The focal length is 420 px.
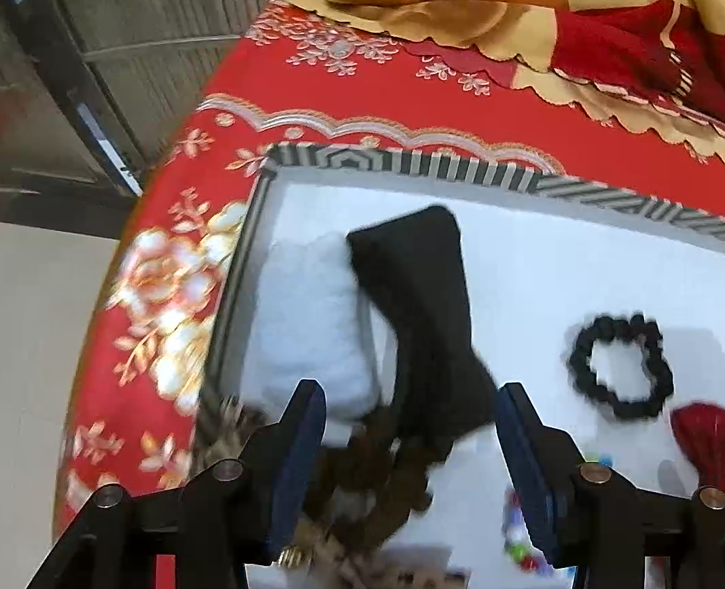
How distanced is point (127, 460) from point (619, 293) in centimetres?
29.4

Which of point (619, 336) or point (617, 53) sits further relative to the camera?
point (617, 53)

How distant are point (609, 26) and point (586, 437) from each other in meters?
0.347

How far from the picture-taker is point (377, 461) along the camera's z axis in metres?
0.171

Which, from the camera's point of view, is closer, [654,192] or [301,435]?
[301,435]

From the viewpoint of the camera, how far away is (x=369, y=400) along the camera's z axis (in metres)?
0.172

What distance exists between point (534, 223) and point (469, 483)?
15.2 centimetres

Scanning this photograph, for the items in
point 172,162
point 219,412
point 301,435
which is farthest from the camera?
point 172,162

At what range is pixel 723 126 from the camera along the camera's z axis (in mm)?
273

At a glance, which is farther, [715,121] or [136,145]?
[136,145]

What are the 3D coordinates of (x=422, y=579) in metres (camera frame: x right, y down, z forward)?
(0.022, 0.119, 0.145)

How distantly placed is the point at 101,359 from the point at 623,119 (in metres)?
0.402

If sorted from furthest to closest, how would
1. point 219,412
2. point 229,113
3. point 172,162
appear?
point 229,113
point 172,162
point 219,412

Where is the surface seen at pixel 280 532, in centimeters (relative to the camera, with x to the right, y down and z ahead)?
(-1.8, 4.8, 7.4)

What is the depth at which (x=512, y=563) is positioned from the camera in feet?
0.543

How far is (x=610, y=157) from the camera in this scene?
0.258 m

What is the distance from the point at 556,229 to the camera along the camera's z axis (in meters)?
0.230

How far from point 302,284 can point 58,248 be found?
148.1cm

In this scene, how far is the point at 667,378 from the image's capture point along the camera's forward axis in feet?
0.604

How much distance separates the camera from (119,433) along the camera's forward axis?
0.625 feet

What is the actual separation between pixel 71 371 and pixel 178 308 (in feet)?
3.896

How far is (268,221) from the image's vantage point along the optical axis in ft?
0.735

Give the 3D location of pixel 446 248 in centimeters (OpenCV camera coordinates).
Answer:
(3.9, -2.1, 19.2)
